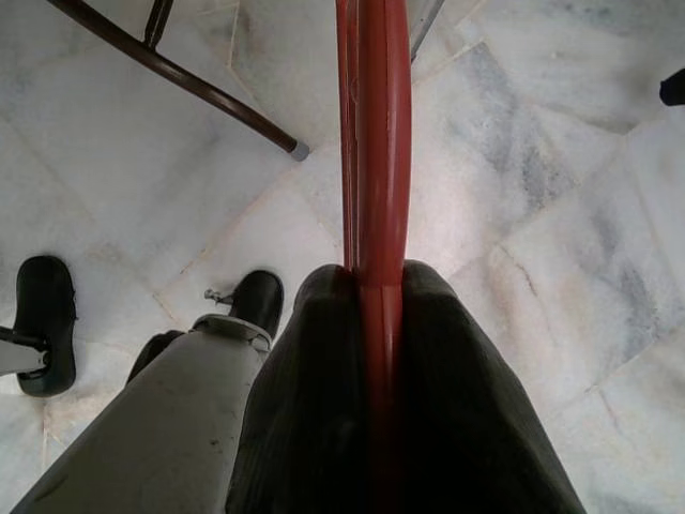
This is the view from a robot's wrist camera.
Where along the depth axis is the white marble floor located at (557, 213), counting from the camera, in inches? ~25.8in.
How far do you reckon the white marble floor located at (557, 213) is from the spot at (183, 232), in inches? ~21.8in.
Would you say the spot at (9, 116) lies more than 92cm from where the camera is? No.
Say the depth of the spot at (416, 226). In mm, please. ~637mm.
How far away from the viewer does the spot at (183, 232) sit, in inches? ~24.1in.
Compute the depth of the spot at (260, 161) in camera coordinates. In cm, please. ~61.1cm.
